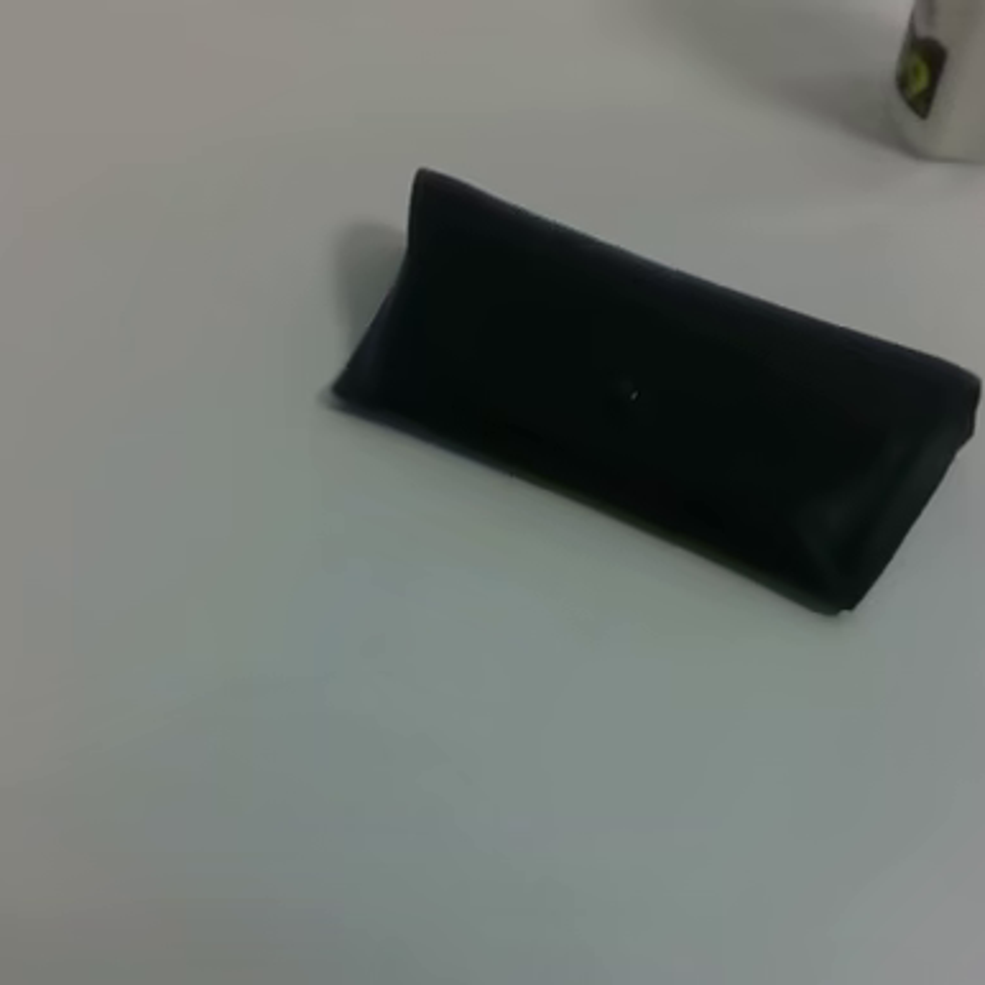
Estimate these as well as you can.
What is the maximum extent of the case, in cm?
14.9 centimetres

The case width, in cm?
6.4 centimetres

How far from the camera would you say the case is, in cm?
39.8 centimetres

